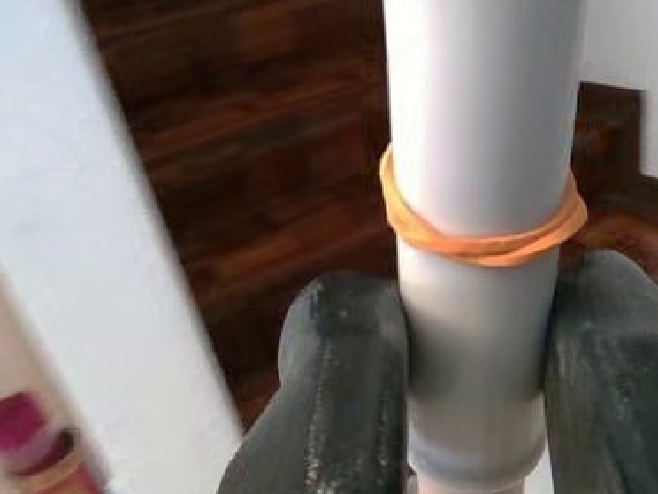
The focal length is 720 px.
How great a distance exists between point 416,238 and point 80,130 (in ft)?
2.132

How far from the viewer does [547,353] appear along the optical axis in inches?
3.41

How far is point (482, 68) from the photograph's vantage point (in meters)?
0.066

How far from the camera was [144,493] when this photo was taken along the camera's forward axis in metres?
0.826

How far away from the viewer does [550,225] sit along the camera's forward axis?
0.077 meters

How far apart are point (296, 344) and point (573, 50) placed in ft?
0.137

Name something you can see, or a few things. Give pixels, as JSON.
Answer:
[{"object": "orange rubber band", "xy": [483, 250]}]

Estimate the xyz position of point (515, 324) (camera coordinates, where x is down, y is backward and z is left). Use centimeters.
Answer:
(0.9, -8.3, -2.2)

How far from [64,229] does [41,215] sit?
2.4cm

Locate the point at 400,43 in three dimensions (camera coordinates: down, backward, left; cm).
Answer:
(-2.0, -7.0, -0.7)

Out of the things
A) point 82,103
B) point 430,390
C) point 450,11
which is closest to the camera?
point 450,11

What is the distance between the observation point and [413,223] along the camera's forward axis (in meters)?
0.079

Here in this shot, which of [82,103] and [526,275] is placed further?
[82,103]

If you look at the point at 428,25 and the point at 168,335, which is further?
the point at 168,335

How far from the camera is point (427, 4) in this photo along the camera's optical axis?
0.065 m

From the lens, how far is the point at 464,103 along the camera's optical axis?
0.224ft

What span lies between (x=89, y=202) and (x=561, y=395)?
0.679 metres

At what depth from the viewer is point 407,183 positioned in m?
0.078
